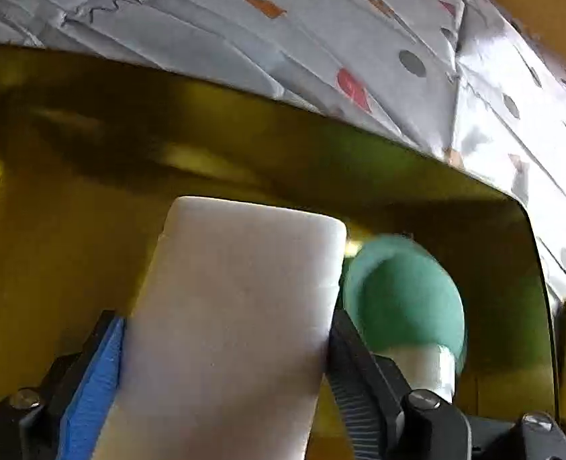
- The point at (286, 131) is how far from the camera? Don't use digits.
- one hundred fifty-six millimetres
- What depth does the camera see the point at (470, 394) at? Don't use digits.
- one hundred ninety-two millimetres
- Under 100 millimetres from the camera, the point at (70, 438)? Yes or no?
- yes
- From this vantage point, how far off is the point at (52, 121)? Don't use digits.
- one hundred forty-four millimetres
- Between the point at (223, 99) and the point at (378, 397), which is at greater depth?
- the point at (223, 99)
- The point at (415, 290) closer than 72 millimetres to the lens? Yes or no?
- no
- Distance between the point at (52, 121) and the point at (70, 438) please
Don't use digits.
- one hundred twenty-eight millimetres
